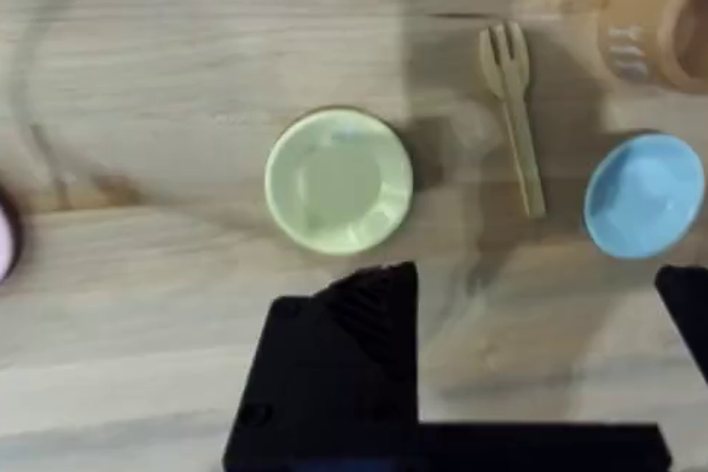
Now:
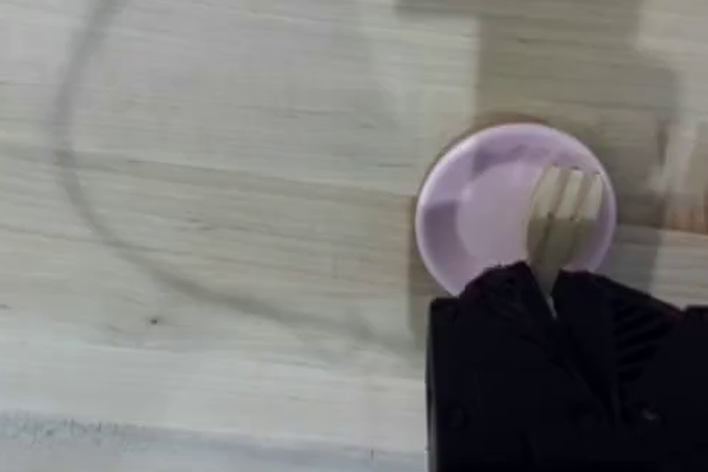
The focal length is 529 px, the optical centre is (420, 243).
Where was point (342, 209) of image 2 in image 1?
out of view
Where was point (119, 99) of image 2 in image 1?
out of view
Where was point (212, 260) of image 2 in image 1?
out of view
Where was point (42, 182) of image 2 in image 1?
out of view
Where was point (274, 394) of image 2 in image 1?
out of view
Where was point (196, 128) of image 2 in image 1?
out of view
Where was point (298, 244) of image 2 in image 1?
out of view
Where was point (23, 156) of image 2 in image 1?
out of view
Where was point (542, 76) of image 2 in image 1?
out of view
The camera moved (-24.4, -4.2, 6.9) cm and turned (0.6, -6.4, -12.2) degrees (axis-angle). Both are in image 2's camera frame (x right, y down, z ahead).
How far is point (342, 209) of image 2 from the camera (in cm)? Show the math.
Match in image 1: out of view, so can't triangulate
Estimated depth ≈ 22.0 cm
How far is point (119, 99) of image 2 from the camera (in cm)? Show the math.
Match in image 1: out of view, so can't triangulate
Estimated depth ≈ 20.3 cm
